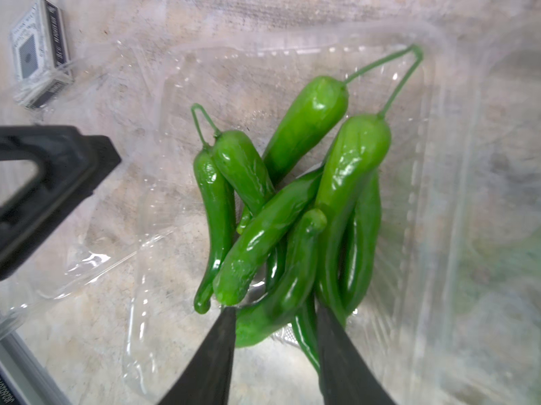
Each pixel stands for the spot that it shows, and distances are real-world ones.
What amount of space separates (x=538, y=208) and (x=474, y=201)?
25 millimetres

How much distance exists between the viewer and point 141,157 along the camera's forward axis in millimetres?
203

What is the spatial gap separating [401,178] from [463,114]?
43 mm

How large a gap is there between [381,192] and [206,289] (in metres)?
0.12

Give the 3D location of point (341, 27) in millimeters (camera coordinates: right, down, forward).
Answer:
(46, -105, 141)

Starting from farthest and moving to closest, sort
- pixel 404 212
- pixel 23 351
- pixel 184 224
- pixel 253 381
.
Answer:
pixel 23 351, pixel 184 224, pixel 253 381, pixel 404 212

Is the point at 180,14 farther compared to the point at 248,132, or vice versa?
the point at 180,14

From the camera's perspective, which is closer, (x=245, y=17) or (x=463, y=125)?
(x=463, y=125)

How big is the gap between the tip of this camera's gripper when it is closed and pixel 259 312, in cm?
1.5

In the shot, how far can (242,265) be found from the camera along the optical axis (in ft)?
0.37

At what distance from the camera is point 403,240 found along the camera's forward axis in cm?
12.7

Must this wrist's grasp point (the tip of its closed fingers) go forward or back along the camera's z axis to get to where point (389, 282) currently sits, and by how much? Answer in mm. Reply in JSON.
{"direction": "forward", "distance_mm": 33}

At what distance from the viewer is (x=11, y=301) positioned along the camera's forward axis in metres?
0.28

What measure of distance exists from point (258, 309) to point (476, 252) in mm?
114

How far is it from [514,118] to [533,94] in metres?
0.01

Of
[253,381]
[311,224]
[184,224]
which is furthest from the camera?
[184,224]

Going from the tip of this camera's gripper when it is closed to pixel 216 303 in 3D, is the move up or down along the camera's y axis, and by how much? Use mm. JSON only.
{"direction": "down", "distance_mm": 23}

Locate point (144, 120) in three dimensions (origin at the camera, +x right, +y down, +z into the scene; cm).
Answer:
(-11.2, -6.8, 20.2)

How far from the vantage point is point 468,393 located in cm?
11.6

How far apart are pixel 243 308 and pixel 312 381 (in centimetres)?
7.2

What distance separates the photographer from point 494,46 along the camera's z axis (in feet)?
0.37

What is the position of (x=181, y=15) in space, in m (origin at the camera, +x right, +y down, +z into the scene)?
(-0.076, -0.150, 0.190)

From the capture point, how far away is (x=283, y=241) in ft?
0.39

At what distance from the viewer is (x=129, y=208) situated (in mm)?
207

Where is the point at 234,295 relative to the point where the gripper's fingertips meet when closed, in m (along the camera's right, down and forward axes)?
(-0.021, -0.004, 0.020)

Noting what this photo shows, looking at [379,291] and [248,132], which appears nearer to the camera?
[379,291]

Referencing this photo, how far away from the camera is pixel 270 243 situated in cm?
11.0
